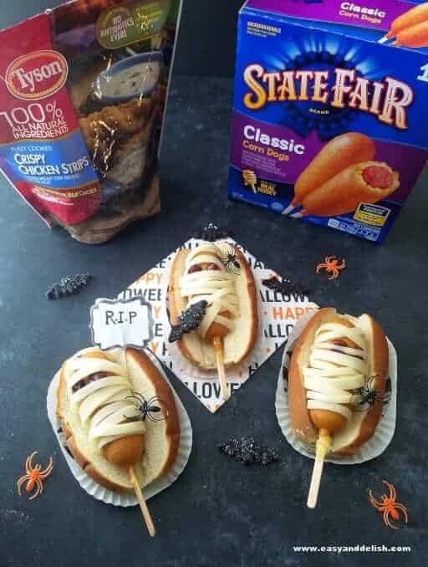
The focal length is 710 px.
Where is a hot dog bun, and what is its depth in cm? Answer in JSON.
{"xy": [375, 370], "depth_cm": 63.6}
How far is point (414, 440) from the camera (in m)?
0.643
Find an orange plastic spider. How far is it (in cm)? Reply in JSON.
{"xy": [34, 477], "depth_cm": 62.1}
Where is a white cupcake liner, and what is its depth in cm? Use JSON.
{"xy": [149, 487], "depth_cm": 61.1}
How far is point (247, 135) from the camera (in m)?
0.717
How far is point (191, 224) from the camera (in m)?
0.779
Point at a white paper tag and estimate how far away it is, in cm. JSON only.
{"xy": [121, 324], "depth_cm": 69.5}
